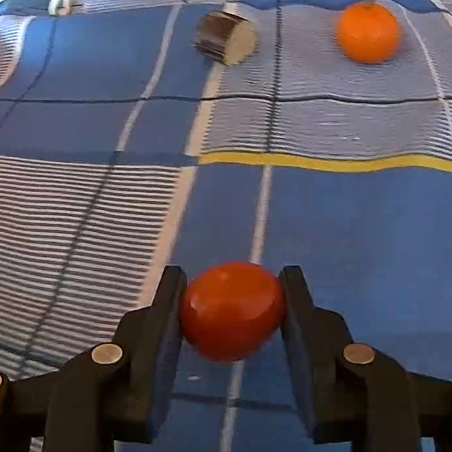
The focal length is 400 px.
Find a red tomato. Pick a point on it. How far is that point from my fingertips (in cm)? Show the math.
Where the fingertips would meet: pixel (234, 280), depth ≈ 12.9 cm
Red tomato: pixel (232, 319), depth ≈ 9.7 cm
Ahead = object depth - fingertip depth = 9.7 - 12.9 = -3.2 cm
Right of the fingertips ≈ -0.1 cm
Down from the fingertips ≈ 0.1 cm
Distance = √(ahead² + right² + down²) = √((-3.2)² + (-0.1)² + 0.1²) = 3.2 cm
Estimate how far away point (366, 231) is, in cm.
15.3
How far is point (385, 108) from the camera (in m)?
0.199
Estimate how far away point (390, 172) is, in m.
0.172
